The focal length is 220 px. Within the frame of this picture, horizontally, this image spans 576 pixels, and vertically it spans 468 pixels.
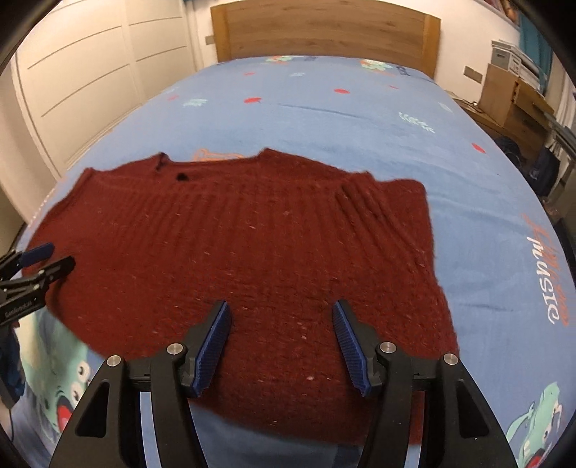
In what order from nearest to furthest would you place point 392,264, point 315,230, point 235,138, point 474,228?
point 392,264, point 315,230, point 474,228, point 235,138

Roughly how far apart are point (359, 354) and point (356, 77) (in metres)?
0.93

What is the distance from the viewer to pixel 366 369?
0.222 feet

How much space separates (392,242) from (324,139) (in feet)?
0.73

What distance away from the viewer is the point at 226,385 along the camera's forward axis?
97mm

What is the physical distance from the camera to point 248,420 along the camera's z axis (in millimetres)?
91

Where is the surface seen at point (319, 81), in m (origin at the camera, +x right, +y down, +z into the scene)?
(0.110, -0.519, 0.555)

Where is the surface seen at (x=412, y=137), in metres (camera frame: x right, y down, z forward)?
(0.238, -0.201, 0.326)

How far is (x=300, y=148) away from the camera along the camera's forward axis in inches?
11.32

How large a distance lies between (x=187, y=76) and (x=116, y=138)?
137.8 centimetres

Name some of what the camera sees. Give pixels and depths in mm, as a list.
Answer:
- blue patterned bedsheet (324, 119): 354 mm

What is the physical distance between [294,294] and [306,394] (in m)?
0.06

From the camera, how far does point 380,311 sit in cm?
11.8

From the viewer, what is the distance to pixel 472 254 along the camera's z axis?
17.8cm

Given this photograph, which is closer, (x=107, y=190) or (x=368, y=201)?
(x=368, y=201)

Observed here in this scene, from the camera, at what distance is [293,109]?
15.30 inches

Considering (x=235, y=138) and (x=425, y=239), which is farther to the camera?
(x=235, y=138)

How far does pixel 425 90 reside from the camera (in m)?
0.62
